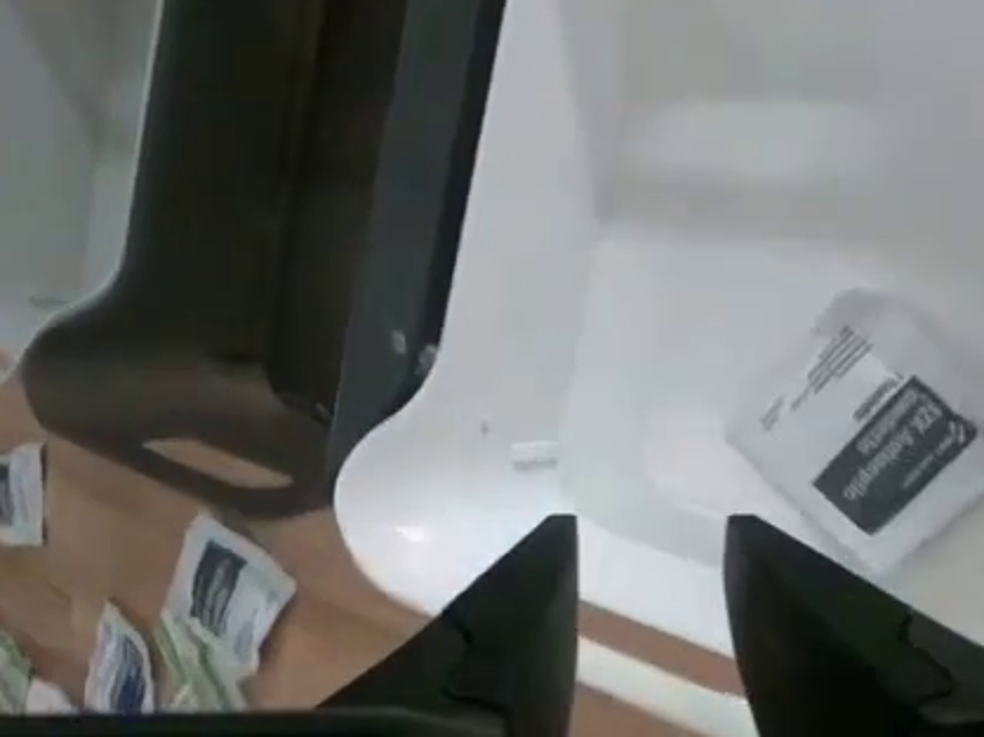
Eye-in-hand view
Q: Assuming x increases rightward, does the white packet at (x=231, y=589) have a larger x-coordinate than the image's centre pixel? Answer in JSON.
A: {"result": "no"}
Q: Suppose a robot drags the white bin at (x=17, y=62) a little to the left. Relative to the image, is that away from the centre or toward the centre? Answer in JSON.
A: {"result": "away from the centre"}
